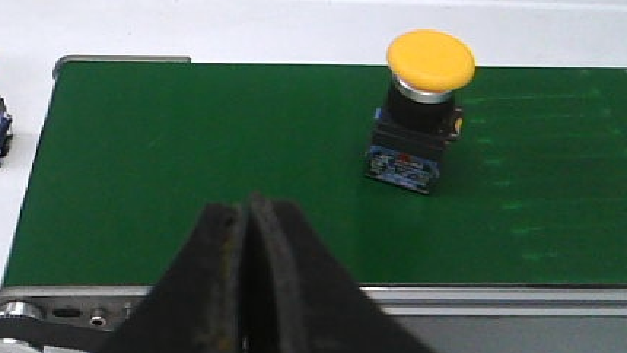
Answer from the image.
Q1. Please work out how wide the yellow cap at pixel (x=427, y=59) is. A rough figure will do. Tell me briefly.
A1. That'd be about 37 mm.

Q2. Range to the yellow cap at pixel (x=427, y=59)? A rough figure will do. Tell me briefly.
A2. Somewhere near 311 mm.

